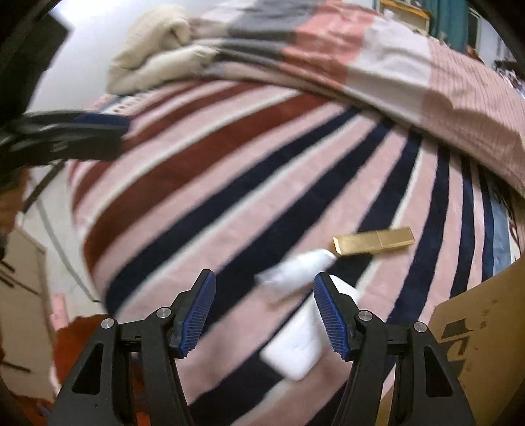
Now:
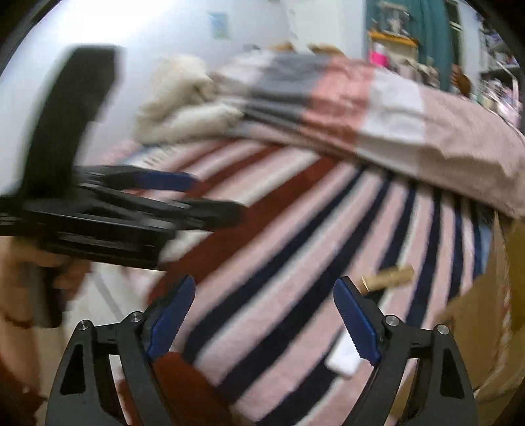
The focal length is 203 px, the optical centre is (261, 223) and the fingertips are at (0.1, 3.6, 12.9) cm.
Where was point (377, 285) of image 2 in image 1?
[360, 251]
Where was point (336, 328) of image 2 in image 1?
[288, 309]
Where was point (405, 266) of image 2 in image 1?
[401, 228]
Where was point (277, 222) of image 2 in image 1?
[230, 157]
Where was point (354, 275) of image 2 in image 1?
[327, 232]
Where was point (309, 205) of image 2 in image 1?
[276, 140]
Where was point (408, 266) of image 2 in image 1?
[405, 230]
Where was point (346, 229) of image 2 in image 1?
[322, 171]
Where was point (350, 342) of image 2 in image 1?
[304, 331]
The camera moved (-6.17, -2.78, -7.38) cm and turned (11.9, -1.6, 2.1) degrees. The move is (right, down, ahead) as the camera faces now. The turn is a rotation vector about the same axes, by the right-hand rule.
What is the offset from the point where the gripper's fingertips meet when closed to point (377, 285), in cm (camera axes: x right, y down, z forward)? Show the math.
In image 1: (360, 251)
Lens distortion: too large to triangulate
Depth by eye ≈ 22.5 cm
Right of the camera ≈ 15.2 cm
Down from the camera ≈ 8.2 cm
From the fingertips = (right, down, depth) - fingertips = (15.2, 8.2, 22.5) - (0.1, 3.6, 12.9) = (15.1, 4.6, 9.6) cm
If I closed now, would that point be between the fingertips? no
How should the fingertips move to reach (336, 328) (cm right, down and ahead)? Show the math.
In image 1: (288, 309)
Lens distortion: too large to triangulate
Depth by eye ≈ 20.5 cm
Right of the camera ≈ 8.9 cm
Down from the camera ≈ 12.5 cm
From the fingertips = (right, down, depth) - fingertips = (8.9, 12.5, 20.5) - (0.1, 3.6, 12.9) = (8.8, 8.9, 7.6) cm
If I closed now, would that point be between the fingertips? no
